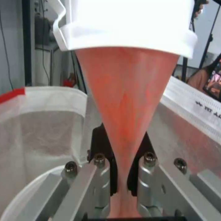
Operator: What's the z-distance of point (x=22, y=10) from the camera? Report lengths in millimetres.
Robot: 994 millimeters
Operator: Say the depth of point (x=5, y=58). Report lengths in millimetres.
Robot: 936 millimeters
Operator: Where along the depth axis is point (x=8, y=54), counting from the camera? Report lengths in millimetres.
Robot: 964 millimeters
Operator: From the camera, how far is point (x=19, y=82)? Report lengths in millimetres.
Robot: 1136 millimeters
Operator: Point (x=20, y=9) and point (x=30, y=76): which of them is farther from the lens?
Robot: Point (x=30, y=76)
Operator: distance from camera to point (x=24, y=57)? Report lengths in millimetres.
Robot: 1115 millimeters
